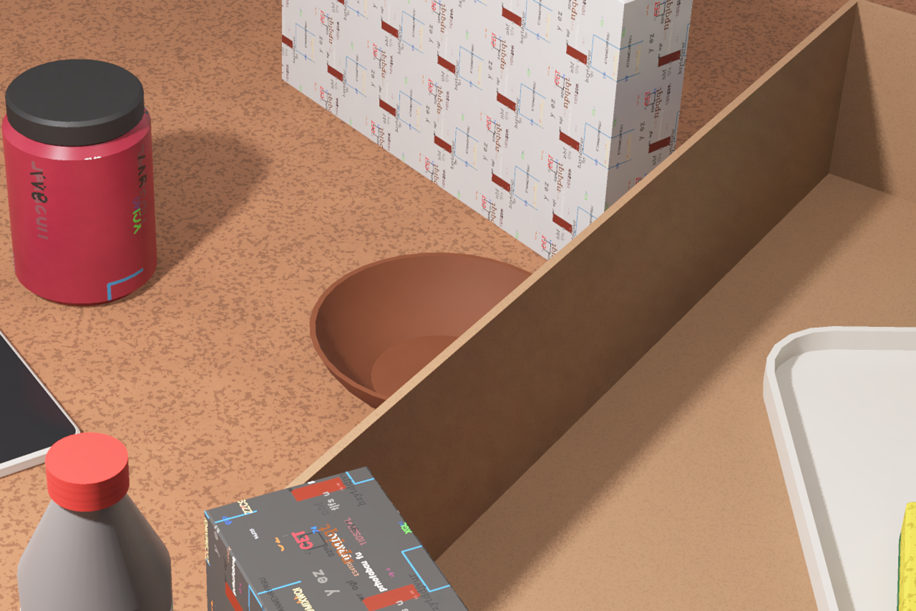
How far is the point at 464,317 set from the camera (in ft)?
3.780

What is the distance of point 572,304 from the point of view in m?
1.035

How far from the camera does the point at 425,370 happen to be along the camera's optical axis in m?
0.927

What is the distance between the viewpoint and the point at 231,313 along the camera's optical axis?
1164mm

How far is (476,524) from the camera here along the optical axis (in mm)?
1023

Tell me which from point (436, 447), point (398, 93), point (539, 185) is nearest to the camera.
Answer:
point (436, 447)

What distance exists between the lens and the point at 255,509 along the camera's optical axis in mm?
711

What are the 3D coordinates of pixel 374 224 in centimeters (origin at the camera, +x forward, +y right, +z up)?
(124.5, -4.9, 4.7)

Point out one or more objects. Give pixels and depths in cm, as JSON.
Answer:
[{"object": "jar", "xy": [79, 182], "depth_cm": 111.2}]

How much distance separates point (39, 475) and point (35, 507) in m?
0.024

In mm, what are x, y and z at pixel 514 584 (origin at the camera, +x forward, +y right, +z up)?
(989, 26, -130)

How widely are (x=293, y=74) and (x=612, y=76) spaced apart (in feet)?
1.025

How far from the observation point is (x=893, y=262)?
1.230m

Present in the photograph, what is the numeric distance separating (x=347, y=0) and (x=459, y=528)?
1.341 feet

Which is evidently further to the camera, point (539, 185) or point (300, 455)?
point (539, 185)

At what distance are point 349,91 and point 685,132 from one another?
0.214 m

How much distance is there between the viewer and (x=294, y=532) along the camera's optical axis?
702 mm
